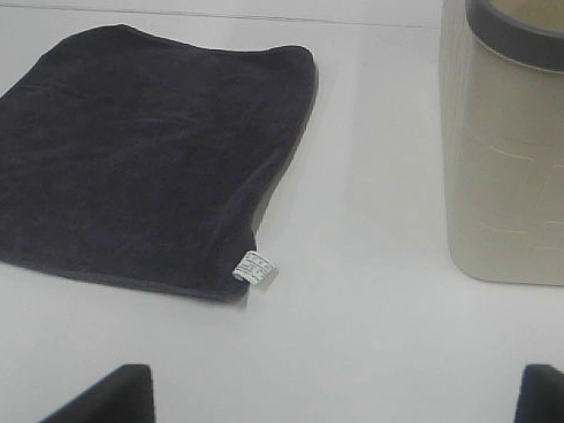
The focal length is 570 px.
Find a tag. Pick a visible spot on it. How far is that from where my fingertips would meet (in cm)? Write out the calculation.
Where the fingertips would meet: at (336, 405), depth ~ 12.0 cm
Tag: at (256, 270), depth ~ 43.1 cm
Forward = object depth - fingertip depth = 43.1 - 12.0 = 31.1 cm
Right of the fingertips ~ -6.0 cm
Down from the fingertips ~ -2.0 cm
Distance = sqrt(forward**2 + right**2 + down**2) = sqrt(31.1**2 + (-6.0)**2 + (-2.0)**2) = 31.7 cm
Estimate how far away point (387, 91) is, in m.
0.590
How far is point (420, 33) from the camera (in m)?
0.661
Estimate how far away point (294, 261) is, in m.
0.447
